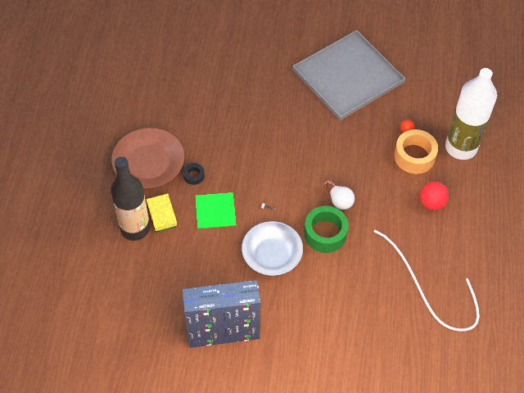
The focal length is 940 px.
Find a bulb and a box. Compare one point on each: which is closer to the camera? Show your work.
Bulb: at (340, 195), depth ≈ 238.1 cm
Box: at (222, 313), depth ≈ 208.3 cm
Depths: 208.3 < 238.1
Closer to the camera: box
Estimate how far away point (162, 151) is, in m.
2.508
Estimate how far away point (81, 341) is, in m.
2.227
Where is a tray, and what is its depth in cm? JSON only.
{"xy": [348, 74], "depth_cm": 265.3}
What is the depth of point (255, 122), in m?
2.567
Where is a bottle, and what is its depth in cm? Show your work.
Location: (129, 202)
Opposite edges: (114, 202), (143, 195)
Size in pixels = √((143 − 114)² + (202 − 195)²) = 30 px
True size ≈ 7.1 cm
Depth = focal length × true size ÷ size in pixels = 940 × 7.1 ÷ 30 = 222.5 cm
